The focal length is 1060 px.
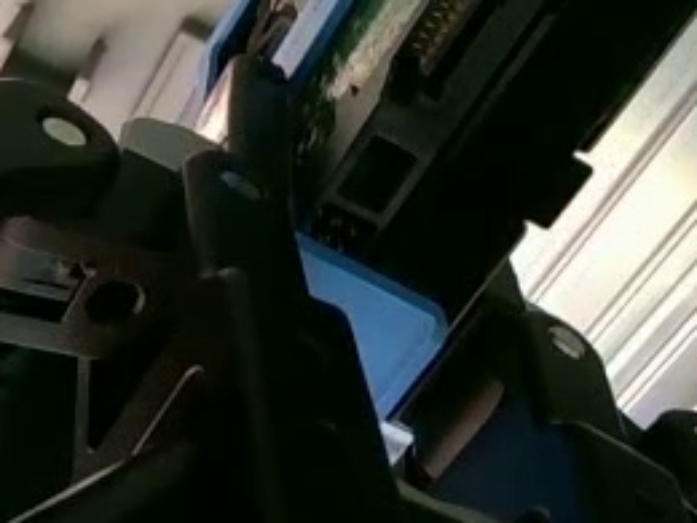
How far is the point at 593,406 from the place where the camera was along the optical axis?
12.2cm

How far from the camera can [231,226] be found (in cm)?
10.8

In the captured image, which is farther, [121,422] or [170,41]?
[170,41]

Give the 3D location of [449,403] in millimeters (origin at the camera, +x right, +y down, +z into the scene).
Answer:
(12, 18, 134)

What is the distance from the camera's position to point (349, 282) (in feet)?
0.428

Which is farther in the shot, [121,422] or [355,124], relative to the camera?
[355,124]

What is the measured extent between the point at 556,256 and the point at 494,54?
40.2cm

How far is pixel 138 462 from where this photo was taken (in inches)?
3.31

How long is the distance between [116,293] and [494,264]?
0.051 meters

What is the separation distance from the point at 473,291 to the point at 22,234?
60 millimetres

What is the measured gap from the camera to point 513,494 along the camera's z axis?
0.112 metres

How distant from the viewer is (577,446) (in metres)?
0.106

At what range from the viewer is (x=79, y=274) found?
0.349ft

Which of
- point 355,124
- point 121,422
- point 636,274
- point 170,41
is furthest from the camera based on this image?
point 636,274

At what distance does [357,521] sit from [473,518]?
19mm

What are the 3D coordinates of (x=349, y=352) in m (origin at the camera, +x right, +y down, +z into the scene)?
(0.000, 0.008, 0.098)

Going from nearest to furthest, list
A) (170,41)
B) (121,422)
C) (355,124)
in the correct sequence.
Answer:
(121,422), (355,124), (170,41)

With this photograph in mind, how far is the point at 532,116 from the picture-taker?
0.429 ft

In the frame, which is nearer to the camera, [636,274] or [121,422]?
[121,422]

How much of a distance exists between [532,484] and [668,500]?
0.044 ft

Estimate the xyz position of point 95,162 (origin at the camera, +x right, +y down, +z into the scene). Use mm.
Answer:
(-26, -10, 108)

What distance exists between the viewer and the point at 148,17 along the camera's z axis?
0.435 meters
